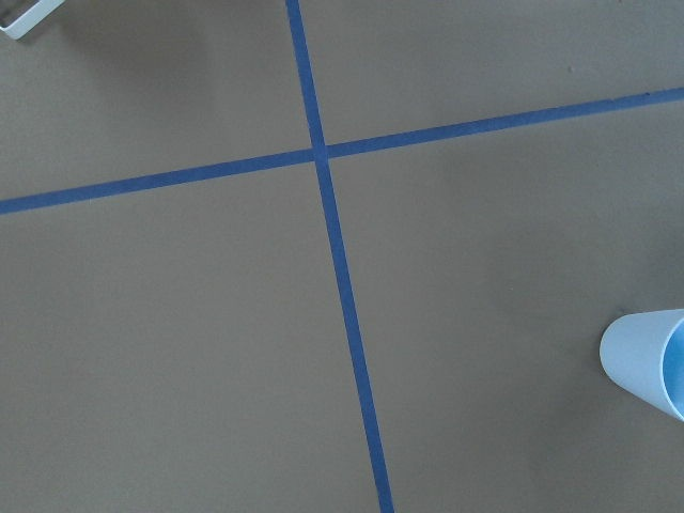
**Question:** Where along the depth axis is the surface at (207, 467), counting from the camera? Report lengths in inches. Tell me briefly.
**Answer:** The z-distance from the camera to the surface at (207, 467) is 14.2 in.

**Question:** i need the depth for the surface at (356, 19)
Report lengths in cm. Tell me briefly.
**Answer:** The surface at (356, 19) is at a depth of 37.9 cm.

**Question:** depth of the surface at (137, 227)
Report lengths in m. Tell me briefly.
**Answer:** The surface at (137, 227) has a depth from the camera of 0.363 m.

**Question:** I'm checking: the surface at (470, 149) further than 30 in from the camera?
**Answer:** No.

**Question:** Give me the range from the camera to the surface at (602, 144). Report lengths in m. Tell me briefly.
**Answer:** The camera sees the surface at (602, 144) at a depth of 0.388 m.

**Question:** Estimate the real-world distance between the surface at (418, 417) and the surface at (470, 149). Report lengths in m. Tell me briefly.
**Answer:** The estimated distance from the surface at (470, 149) to the surface at (418, 417) is 0.207 m.

